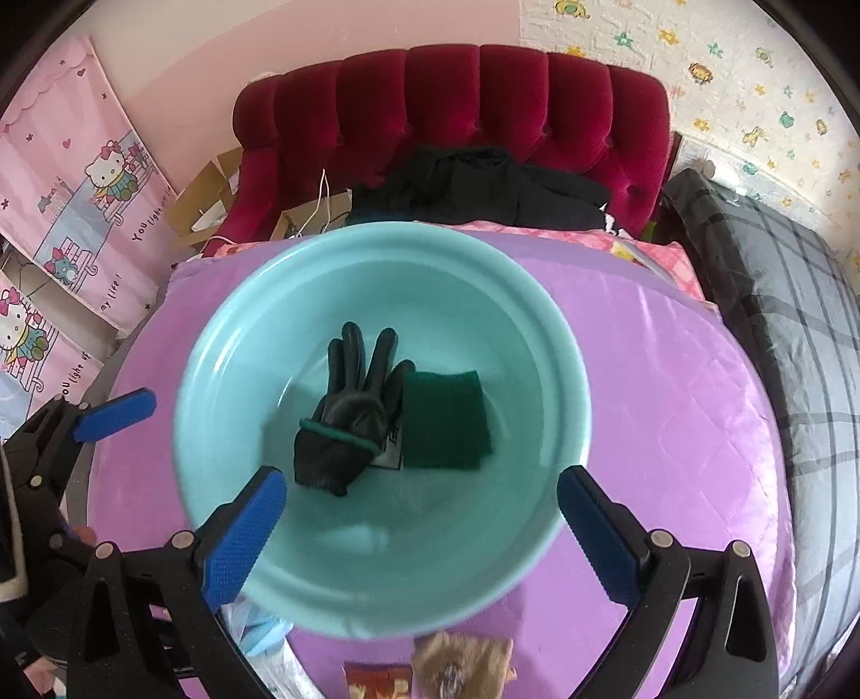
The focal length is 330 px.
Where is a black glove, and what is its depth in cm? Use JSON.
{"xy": [344, 435], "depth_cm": 22.2}
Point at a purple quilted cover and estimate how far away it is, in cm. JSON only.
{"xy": [685, 442], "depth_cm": 21.7}
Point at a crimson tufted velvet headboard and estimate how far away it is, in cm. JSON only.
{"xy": [350, 117], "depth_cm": 66.1}
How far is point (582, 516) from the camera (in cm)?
9.1
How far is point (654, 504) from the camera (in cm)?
20.4
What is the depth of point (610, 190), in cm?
69.4
